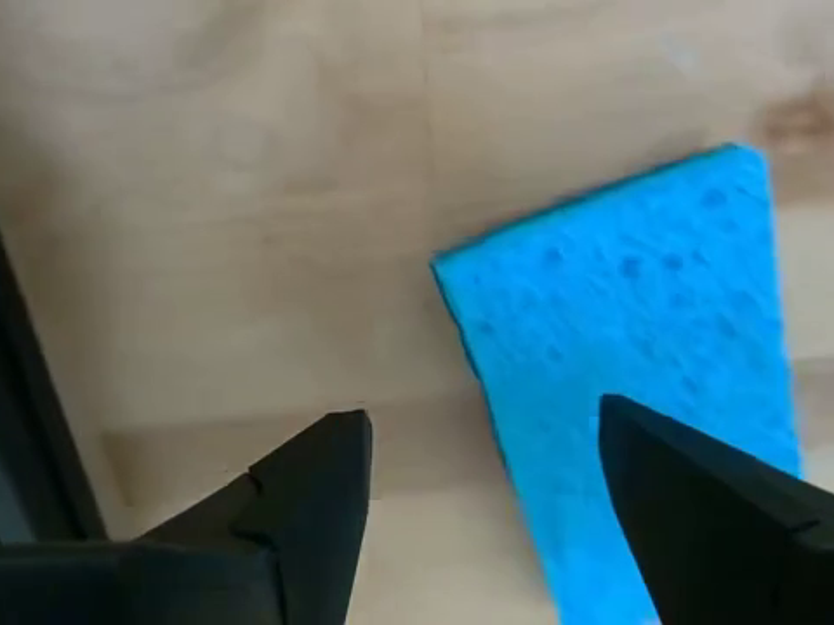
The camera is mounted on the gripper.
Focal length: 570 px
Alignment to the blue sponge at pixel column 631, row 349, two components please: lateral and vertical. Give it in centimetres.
right 3, up 1

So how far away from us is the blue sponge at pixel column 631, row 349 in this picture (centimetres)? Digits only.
12

